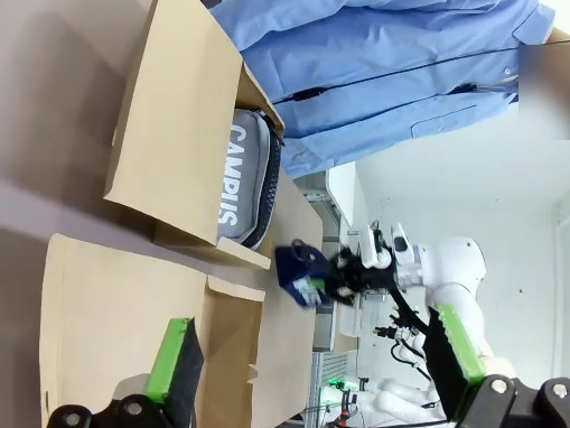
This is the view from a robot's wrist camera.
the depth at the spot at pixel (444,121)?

The spot at pixel (444,121) lies at roughly 77.0 cm from the camera.

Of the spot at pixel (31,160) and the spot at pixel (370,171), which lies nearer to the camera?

Of the spot at pixel (31,160) and the spot at pixel (370,171), the lower depth value goes to the spot at pixel (31,160).

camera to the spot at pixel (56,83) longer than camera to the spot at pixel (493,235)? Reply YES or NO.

NO

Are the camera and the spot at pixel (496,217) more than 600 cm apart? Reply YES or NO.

NO

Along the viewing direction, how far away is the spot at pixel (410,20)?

The camera's distance to the spot at pixel (410,20) comes out to 62.2 cm.

